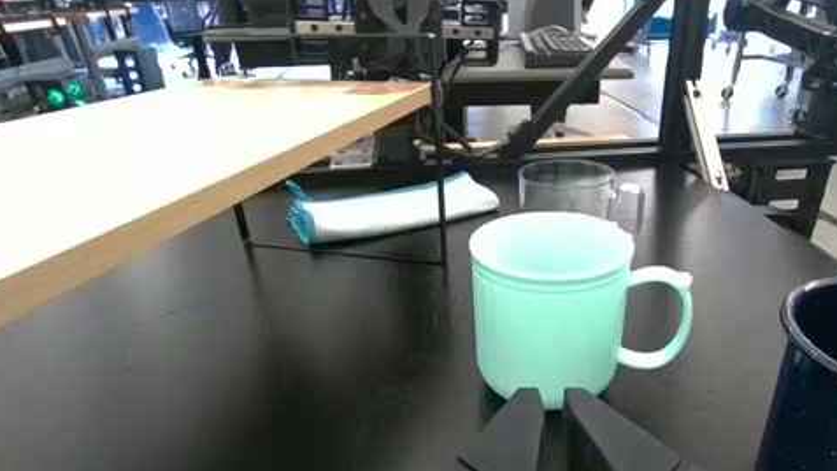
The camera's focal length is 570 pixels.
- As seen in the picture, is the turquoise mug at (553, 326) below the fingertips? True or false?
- false
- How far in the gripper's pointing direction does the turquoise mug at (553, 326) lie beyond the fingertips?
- about 16.0 centimeters
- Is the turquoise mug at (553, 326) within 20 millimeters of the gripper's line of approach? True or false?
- false
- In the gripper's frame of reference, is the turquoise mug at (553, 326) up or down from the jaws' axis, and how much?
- 4.1 centimeters down
